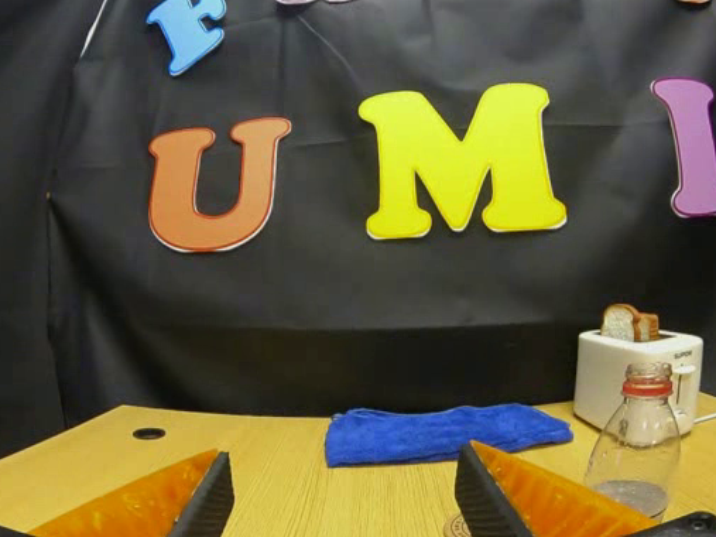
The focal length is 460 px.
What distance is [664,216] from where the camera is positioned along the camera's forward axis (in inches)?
24.22

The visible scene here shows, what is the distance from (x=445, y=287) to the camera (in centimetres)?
67.7

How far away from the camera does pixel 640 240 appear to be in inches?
24.66

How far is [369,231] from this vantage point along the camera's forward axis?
70.3 centimetres

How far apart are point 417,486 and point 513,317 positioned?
339 mm

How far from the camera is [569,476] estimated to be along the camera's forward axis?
1.357ft

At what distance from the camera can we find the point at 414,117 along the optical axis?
702 millimetres

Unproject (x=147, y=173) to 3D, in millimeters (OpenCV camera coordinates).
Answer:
(-415, -213, 795)

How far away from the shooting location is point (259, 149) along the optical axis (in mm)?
760

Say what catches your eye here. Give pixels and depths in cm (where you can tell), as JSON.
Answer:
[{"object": "blue cloth", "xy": [444, 431], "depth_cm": 55.1}, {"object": "coaster", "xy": [459, 532]}]

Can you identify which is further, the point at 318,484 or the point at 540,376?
the point at 540,376

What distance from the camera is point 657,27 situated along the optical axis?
60.3cm

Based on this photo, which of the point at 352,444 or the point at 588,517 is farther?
the point at 352,444

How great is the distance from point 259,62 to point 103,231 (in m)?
0.48

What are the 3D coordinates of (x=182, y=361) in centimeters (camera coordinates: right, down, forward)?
(-30.8, 18.6, 72.9)

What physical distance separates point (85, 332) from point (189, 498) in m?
0.83

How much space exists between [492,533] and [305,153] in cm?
72.1

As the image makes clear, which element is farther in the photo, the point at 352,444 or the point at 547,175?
the point at 547,175
